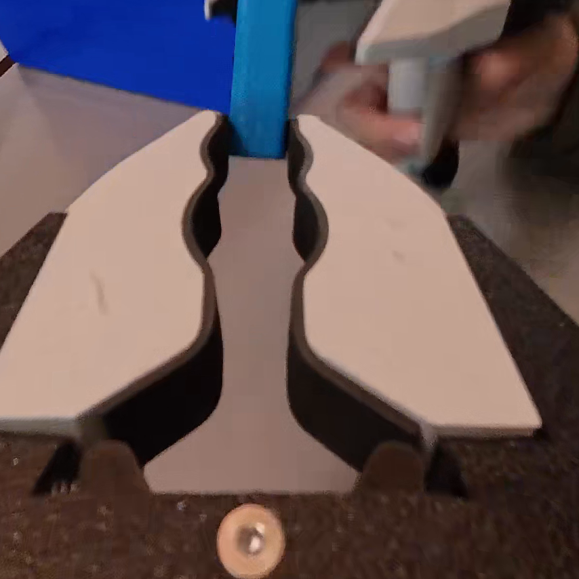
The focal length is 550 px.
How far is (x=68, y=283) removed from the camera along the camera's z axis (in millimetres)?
80

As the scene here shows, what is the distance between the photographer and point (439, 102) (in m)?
0.169

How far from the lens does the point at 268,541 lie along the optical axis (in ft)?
0.190

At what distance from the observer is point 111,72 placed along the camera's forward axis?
0.388m

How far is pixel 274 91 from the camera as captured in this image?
12.6 cm
